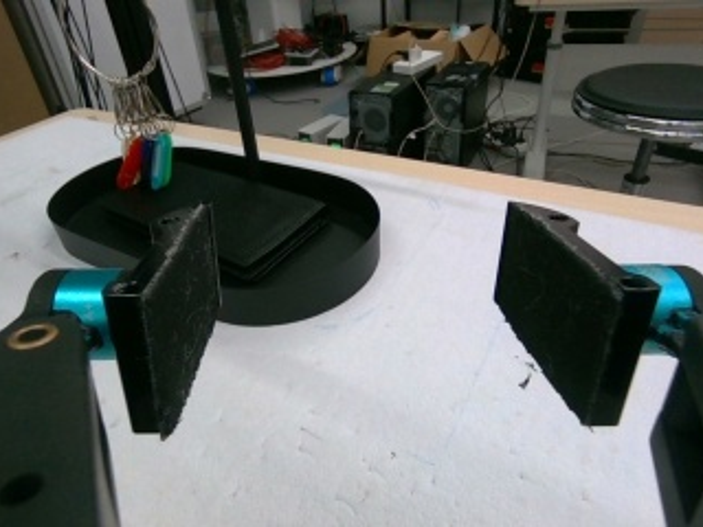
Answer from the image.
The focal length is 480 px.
Checking: how far is point x=642, y=181 from my camera right now (m)? Just the number. 1.038
From the camera's point of view, which is nearer: the tray located at x=339, y=268 or point x=701, y=148? tray located at x=339, y=268
Does point x=508, y=286 sit beyond the 0.06 metres mark from the camera? Yes.
